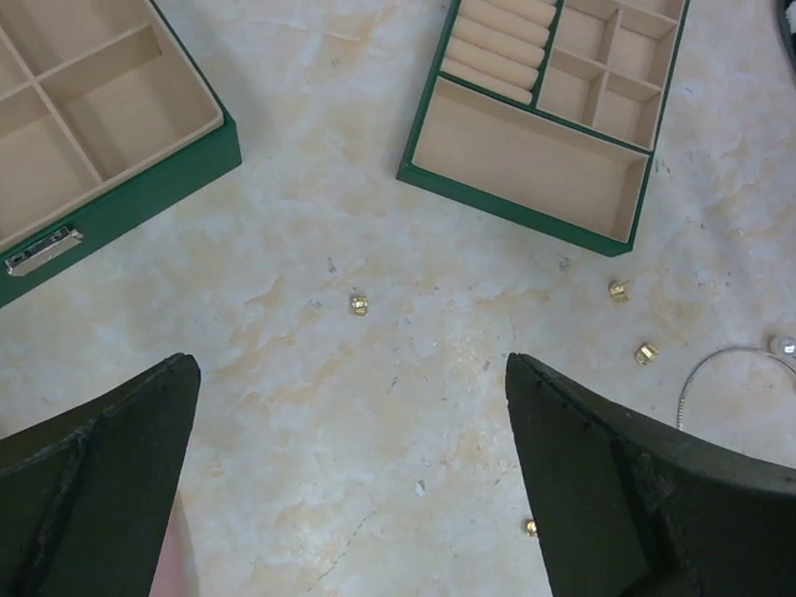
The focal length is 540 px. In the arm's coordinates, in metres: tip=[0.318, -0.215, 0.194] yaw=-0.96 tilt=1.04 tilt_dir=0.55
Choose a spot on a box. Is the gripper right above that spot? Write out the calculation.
Box: at (544, 98)
Where the gripper would land: (316, 381)
Gap right in the image ≈ 0.150 m
Gap up in the image ≈ 0.190 m
Image right, in the arm's axes = (cos(yaw), sin(yaw)) = (cos(-0.96), sin(-0.96)) = (0.574, -0.819)
Image up, in the arm's axes = (-sin(yaw), cos(yaw)) = (0.819, 0.574)
Move = gap right × image right + gap up × image up = 0.150 × (0.574, -0.819) + 0.190 × (0.819, 0.574) = (0.242, -0.014) m
Target = tip + move = (0.318, -0.215) + (0.242, -0.014) = (0.560, -0.229) m
Length of the move = √(0.242² + (-0.014)²) = 0.242 m
Lined up (within 0.02 m)? 0.242 ≥ 0.02, so no
